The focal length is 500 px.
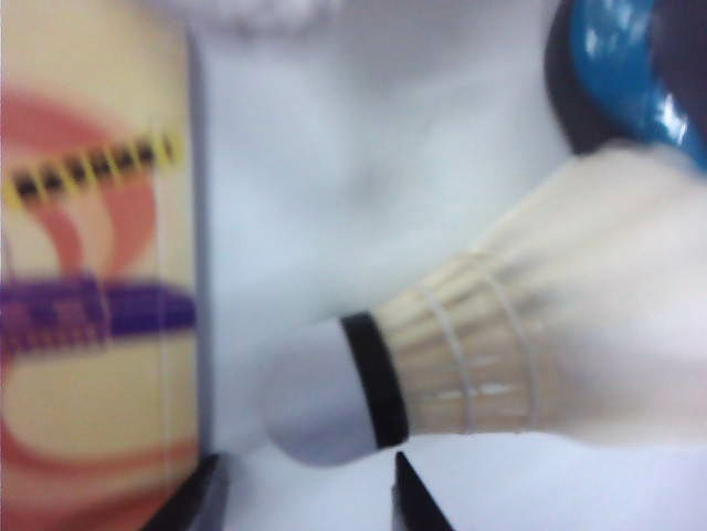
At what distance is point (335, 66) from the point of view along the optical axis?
99 mm

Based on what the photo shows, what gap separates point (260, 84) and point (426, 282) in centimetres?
5.9

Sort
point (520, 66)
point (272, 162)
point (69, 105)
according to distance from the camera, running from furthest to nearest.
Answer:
point (520, 66), point (272, 162), point (69, 105)

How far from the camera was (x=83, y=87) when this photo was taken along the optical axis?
7.7 centimetres

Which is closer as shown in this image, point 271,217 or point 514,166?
point 271,217

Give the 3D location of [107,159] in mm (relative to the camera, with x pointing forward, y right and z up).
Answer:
(81, -40, 17)

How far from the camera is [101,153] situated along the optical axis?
0.080 metres

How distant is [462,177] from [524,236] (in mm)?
26

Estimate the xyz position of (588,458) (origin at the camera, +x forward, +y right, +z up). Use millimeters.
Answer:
(166, 75, -64)

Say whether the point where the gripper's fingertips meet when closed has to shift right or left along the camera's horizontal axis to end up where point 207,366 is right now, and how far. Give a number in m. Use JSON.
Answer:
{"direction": "left", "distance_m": 0.021}

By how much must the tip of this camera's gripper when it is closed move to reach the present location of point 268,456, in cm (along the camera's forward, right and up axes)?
(1.5, -1.1, -0.5)

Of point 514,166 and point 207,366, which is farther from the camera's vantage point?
point 514,166

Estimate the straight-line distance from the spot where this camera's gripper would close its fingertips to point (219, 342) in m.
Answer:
0.029

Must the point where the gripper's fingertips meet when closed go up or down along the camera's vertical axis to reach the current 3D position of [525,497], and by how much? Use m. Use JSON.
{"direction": "down", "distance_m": 0.034}

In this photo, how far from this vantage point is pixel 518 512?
155mm

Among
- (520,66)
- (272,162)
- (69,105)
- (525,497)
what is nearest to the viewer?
(69,105)

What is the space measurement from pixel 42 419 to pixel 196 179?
48mm

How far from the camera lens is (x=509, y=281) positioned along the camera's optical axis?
12.8 cm

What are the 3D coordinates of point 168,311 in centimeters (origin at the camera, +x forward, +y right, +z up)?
(9.1, -3.5, -0.9)

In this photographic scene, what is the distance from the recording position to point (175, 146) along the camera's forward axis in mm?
86

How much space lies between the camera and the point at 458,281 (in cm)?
12.5

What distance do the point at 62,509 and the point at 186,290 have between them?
1.72 inches

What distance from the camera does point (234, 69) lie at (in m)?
0.090

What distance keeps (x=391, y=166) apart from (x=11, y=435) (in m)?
0.085

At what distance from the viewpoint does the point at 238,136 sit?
9.3 centimetres

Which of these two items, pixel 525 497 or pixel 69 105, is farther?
pixel 525 497

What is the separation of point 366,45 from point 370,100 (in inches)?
0.41
